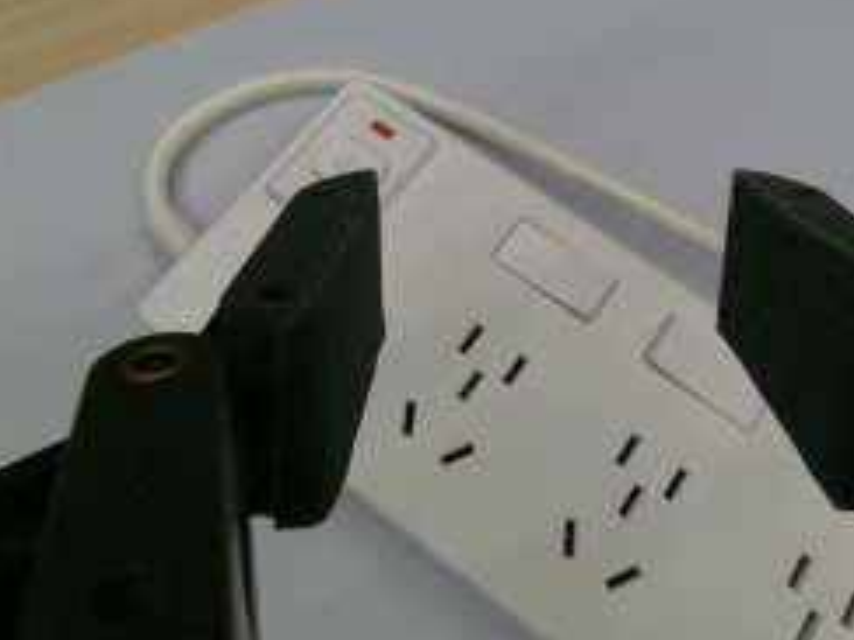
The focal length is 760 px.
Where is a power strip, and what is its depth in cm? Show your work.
Position in the image: (579, 459)
Opposite edges: (458, 572), (685, 292)
Apparent size = sqrt((685 - 458)^2 + (572 - 292)^2) = 360 px
Physical size: about 8.3 cm
Depth = focal length * physical size / apparent size = 760 * 8.3 / 360 = 17.5 cm
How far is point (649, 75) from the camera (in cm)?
23.3
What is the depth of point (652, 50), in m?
0.24
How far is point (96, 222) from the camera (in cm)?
21.5
